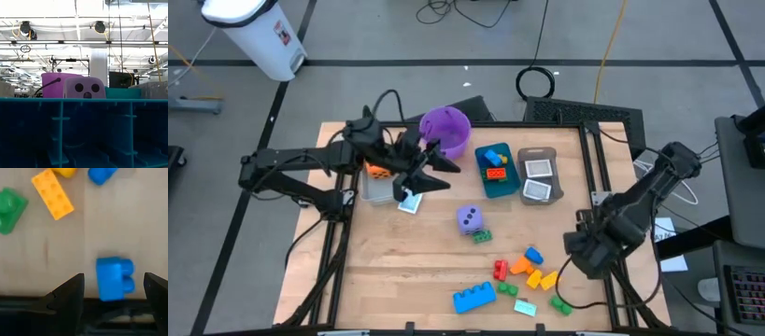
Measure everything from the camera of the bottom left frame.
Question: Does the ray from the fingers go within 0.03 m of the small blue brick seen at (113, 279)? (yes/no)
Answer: No.

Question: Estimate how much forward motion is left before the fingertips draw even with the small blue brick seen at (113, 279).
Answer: 10 cm.

